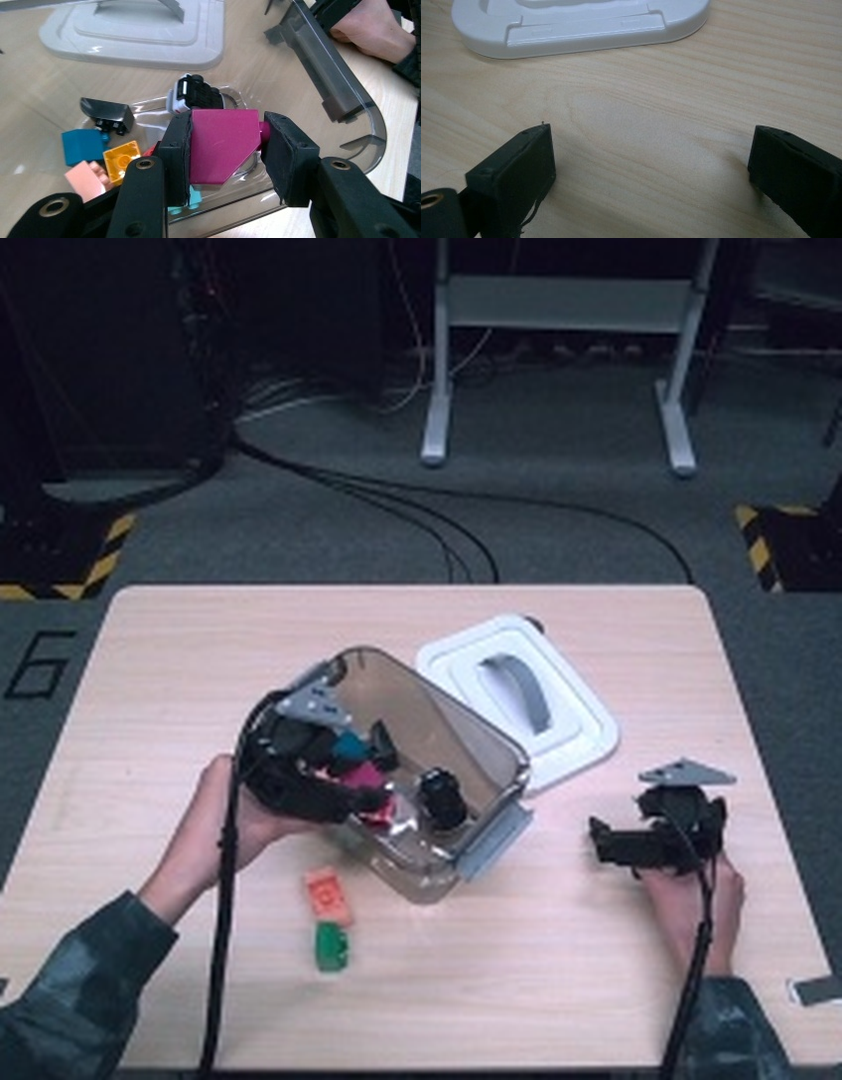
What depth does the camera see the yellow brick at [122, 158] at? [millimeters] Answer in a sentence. That's 205 mm.
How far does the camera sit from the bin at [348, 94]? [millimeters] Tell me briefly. Roughly 140 mm.
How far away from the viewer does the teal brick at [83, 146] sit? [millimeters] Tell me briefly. Roughly 199 mm.
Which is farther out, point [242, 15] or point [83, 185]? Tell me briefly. Point [242, 15].
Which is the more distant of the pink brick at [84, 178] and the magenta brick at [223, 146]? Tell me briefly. Probably the pink brick.
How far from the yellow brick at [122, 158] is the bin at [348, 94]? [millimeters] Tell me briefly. Around 194 mm, point to point.
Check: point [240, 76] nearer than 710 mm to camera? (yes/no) yes
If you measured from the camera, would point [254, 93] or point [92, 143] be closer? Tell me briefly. Point [92, 143], I think.
